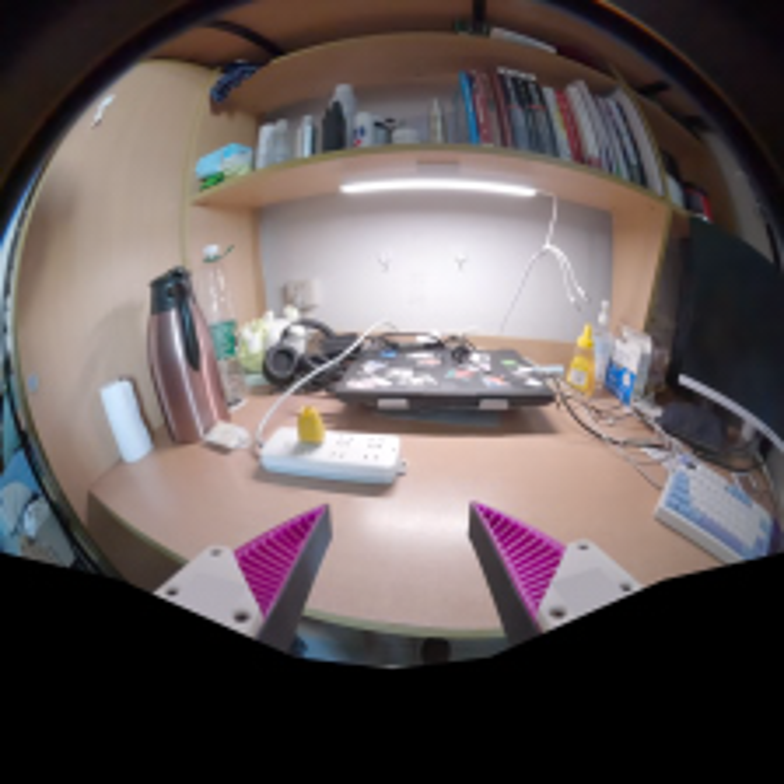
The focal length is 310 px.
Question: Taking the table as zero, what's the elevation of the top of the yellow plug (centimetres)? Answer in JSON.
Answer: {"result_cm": 7.6}

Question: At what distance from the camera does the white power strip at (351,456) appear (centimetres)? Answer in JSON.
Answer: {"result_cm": 36.0}

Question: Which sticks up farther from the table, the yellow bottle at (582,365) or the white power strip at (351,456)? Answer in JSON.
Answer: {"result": "yellow bottle"}

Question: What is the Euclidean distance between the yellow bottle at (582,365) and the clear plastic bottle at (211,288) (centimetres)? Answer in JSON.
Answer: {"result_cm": 76.2}

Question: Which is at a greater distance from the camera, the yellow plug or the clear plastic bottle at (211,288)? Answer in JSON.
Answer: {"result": "clear plastic bottle"}

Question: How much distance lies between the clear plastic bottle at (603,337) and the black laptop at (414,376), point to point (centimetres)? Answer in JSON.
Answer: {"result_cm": 44.1}

